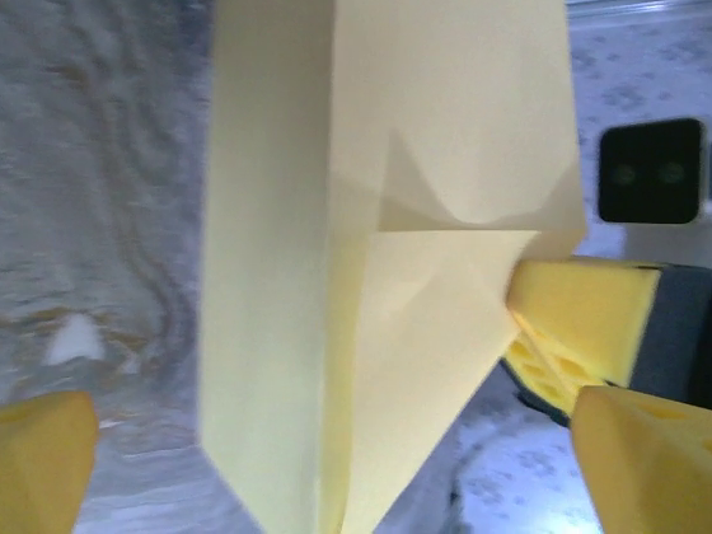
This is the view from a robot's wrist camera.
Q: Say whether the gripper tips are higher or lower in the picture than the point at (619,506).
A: In the picture, the gripper tips appear higher than the point at (619,506).
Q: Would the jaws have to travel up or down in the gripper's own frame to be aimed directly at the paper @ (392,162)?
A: It's up.
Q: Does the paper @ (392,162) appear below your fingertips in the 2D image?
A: No.
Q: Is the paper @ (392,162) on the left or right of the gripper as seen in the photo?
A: Looks like right.
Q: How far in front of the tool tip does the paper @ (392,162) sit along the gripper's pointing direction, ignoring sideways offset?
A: 5.3 cm ahead.
